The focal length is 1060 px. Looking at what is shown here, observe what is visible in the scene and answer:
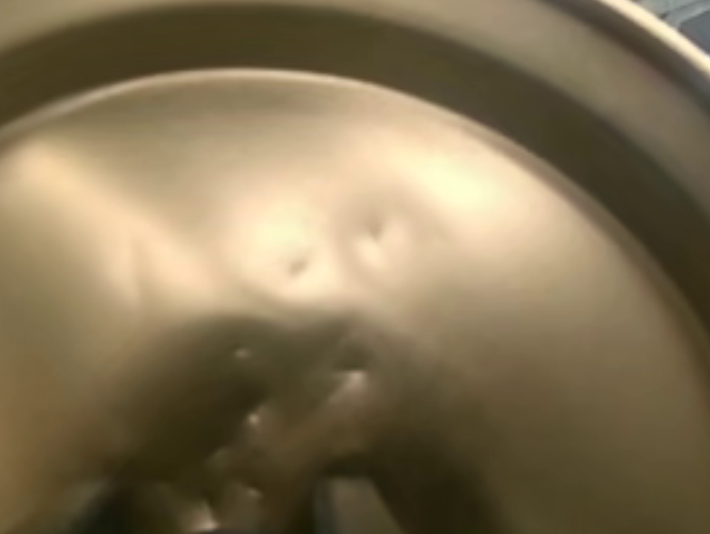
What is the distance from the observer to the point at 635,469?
0.473 feet

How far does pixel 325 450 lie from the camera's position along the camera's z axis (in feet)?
0.466

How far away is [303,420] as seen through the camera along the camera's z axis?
5.60 inches

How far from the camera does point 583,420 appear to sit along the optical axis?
144 mm

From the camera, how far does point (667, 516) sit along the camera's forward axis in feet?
0.473

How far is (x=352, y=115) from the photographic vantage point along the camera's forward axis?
0.147 metres

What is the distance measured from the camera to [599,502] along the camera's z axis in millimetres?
144

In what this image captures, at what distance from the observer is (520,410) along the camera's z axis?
144mm
